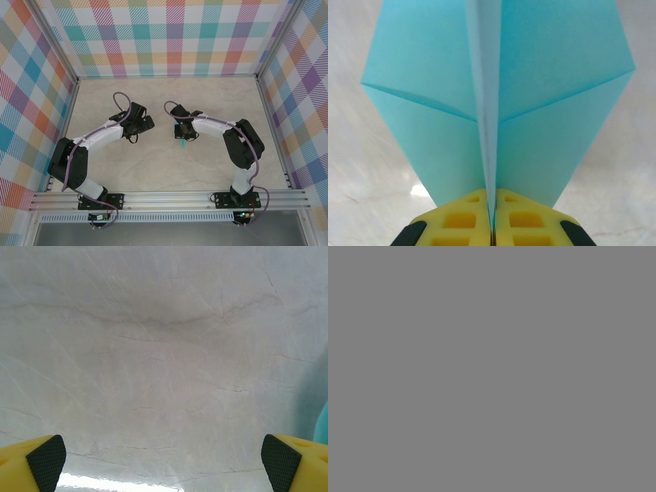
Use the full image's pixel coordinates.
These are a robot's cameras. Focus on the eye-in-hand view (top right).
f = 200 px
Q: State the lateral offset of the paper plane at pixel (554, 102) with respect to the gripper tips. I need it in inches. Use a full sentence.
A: The lateral move that lines the hand up with the paper plane at pixel (554, 102) is 1.0 inches to the right.
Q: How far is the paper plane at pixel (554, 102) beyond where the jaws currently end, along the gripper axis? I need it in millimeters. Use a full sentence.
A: The approach depth from the fingertips to the paper plane at pixel (554, 102) is about 11 millimeters.
